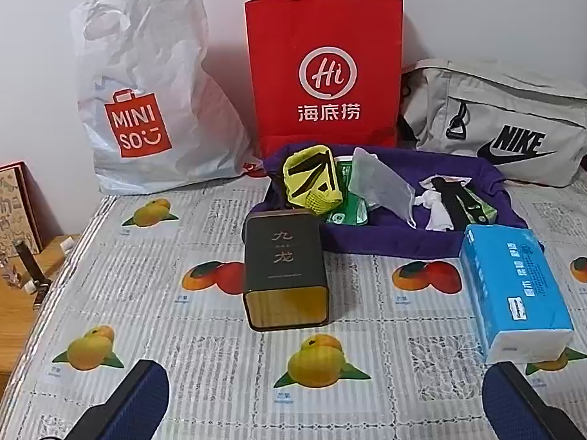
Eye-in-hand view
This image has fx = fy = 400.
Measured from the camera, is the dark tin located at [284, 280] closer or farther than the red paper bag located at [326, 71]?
closer
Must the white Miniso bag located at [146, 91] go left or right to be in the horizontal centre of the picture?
right
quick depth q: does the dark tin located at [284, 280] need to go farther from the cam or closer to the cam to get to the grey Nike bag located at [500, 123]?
farther
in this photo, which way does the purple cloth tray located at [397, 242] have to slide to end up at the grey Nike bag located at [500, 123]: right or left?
right
